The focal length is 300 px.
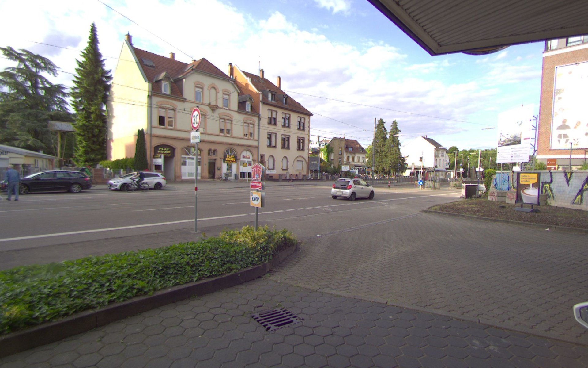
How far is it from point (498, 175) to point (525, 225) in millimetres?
11658

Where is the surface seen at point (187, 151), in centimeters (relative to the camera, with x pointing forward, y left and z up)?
(3656, 1315, 400)

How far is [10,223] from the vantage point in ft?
28.5

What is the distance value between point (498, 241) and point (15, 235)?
11793 mm

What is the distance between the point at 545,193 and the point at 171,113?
113 ft

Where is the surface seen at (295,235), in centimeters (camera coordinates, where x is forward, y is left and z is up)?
(829, 2, -130)

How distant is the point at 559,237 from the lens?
7.46 m

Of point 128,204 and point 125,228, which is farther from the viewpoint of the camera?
point 128,204

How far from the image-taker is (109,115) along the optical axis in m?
39.1

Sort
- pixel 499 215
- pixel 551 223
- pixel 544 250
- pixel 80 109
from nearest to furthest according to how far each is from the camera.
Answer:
pixel 544 250, pixel 551 223, pixel 499 215, pixel 80 109

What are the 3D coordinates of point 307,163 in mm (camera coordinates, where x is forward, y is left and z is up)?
(53635, -2095, 3911)

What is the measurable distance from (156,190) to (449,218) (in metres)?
19.5

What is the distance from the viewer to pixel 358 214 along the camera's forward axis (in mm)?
12617

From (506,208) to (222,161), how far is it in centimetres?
3392

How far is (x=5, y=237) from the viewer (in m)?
7.35

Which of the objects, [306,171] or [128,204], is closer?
[128,204]

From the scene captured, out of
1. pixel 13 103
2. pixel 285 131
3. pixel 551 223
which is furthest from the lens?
pixel 13 103

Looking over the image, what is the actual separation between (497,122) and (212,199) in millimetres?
18079

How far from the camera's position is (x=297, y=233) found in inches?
337

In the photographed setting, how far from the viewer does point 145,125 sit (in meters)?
32.4

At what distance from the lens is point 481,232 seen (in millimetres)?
8247

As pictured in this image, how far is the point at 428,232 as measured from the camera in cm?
849

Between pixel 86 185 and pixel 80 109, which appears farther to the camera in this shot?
pixel 80 109
